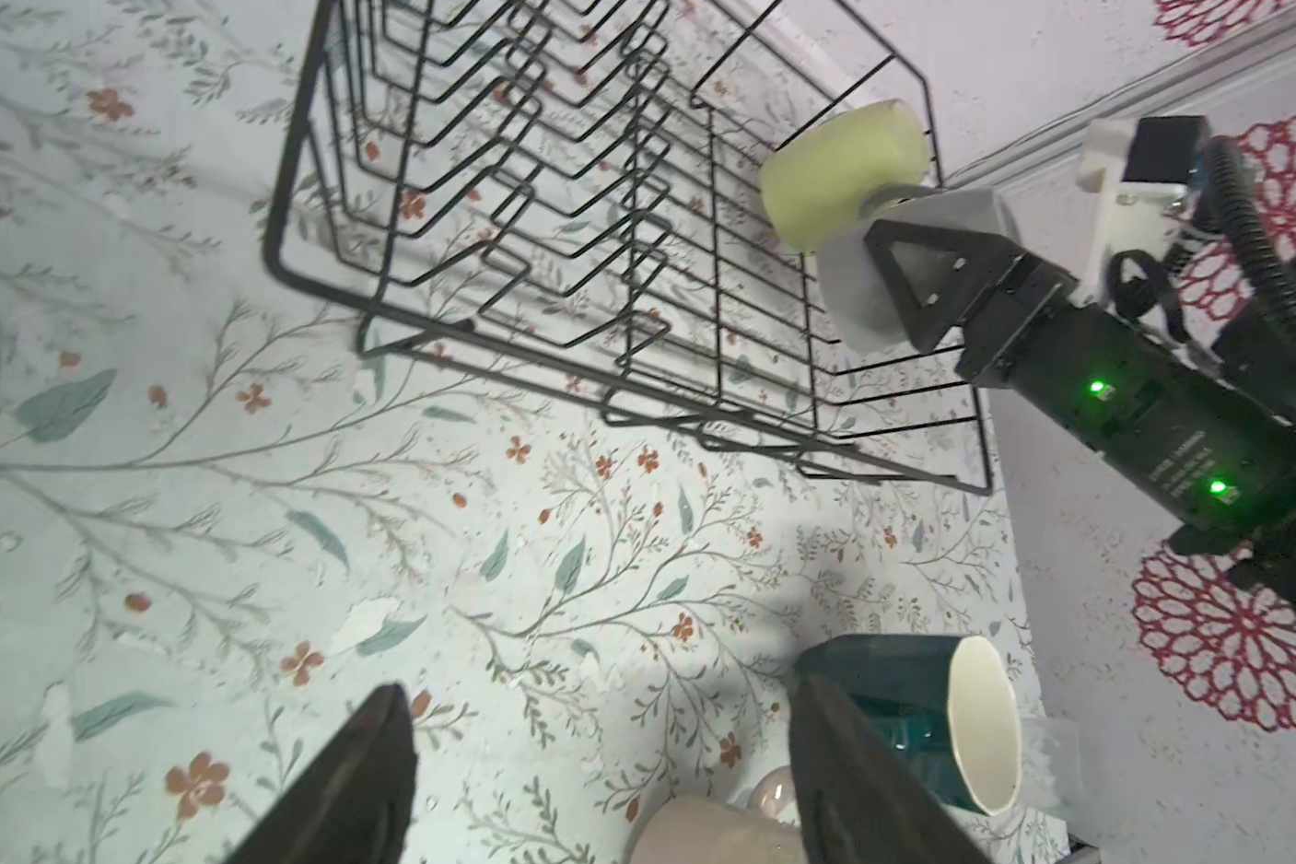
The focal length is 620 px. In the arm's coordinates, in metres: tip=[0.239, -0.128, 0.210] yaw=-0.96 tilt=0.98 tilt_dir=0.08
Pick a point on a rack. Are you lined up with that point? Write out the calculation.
Rack: at (561, 71)
Where the gripper would land if it went straight down: (604, 720)
Offset right in the picture ≈ 0.122 m (measured in the arm's xy plane; from this camera angle, the point appears left of the landing spot)
Offset up in the picture ≈ 0.337 m
Picture right, in the arm's axes = (cos(yaw), sin(yaw)) = (cos(-0.96), sin(-0.96)) = (0.574, -0.819)
Picture up, in the arm's axes = (-sin(yaw), cos(yaw)) = (0.819, 0.574)
Move = offset right · picture right + offset up · picture up = 0.122 · (0.574, -0.819) + 0.337 · (0.819, 0.574) = (0.346, 0.094) m
Goal = tip + move = (0.239, -0.128) + (0.346, 0.094) = (0.585, -0.034) m
Distance to move = √(0.346² + 0.094²) = 0.359 m
Lined up (within 0.02 m)? 0.359 ≥ 0.02, so no
